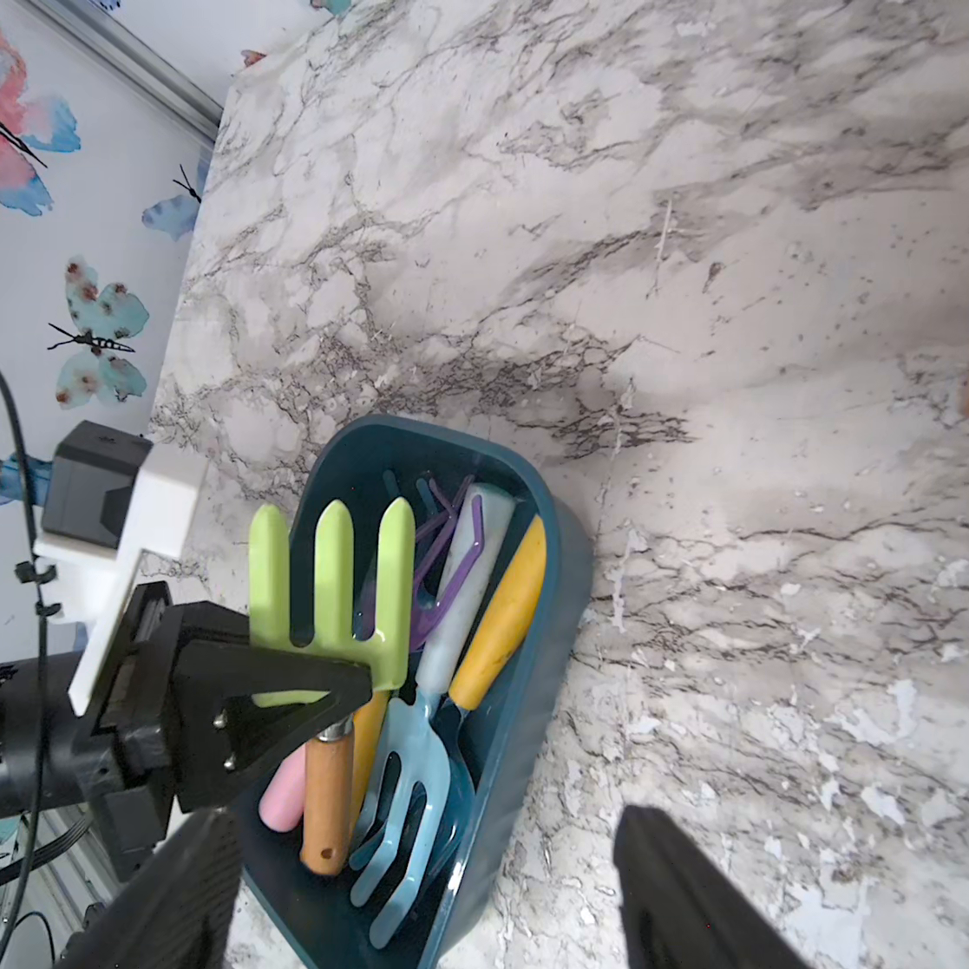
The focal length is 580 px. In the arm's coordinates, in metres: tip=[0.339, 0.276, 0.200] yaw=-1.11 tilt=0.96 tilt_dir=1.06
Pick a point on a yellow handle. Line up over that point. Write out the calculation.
Yellow handle: at (511, 609)
Going straight down, the gripper lands at: (716, 759)
Error right in the picture: about -0.069 m
Error up in the picture: about 0.057 m
Picture right, in the arm's axes = (cos(yaw), sin(yaw)) = (cos(-1.11), sin(-1.11)) = (0.445, -0.896)
Picture up, in the arm's axes = (-sin(yaw), cos(yaw)) = (0.896, 0.445)
Move = error right * picture right + error up * picture up = -0.069 * (0.445, -0.896) + 0.057 * (0.896, 0.445) = (0.020, 0.087) m
New position = tip + move = (0.339, 0.276) + (0.020, 0.087) = (0.359, 0.363) m
Length of the move = sqrt(0.020^2 + 0.087^2) = 0.089 m
Lined up before moving (within 0.02 m)? 0.089 >= 0.02, so no
